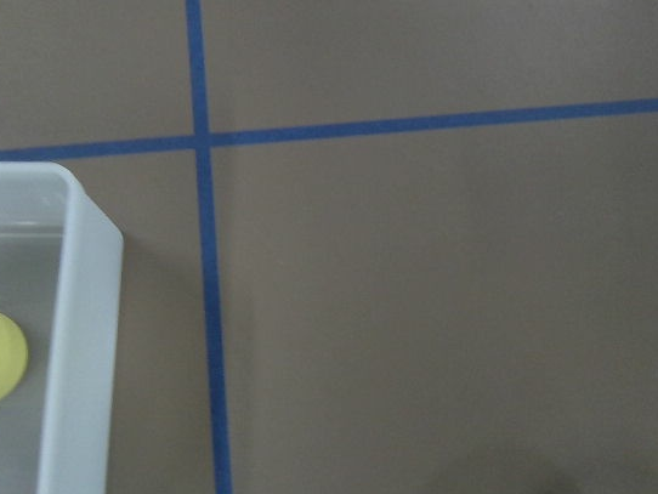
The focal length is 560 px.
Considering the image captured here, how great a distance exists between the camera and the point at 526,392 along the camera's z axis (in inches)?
13.95

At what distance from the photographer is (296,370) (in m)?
0.349

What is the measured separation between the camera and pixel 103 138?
1.211ft

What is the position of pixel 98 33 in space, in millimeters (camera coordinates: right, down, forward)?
(-154, -144, 382)

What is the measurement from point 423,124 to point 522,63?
0.278 ft

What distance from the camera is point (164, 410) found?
34.1 cm

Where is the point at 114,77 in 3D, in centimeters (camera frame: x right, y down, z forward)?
(-14.2, -11.3, 37.7)

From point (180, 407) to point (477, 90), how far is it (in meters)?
0.285

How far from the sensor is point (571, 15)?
0.402 metres

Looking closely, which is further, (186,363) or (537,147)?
(537,147)

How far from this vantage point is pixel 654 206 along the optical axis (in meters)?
0.381

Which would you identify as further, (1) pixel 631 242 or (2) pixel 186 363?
(1) pixel 631 242

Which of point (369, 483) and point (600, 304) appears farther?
point (600, 304)

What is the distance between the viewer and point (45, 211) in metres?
0.329

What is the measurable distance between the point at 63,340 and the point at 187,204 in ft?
0.437

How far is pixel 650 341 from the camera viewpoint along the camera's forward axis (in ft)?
1.195

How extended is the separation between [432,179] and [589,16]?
0.169 meters

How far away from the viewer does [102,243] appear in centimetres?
31.5

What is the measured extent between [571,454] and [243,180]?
0.270 metres

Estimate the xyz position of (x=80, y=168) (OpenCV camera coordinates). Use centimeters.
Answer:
(-16.0, -5.1, 36.5)

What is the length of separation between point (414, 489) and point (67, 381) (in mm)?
208
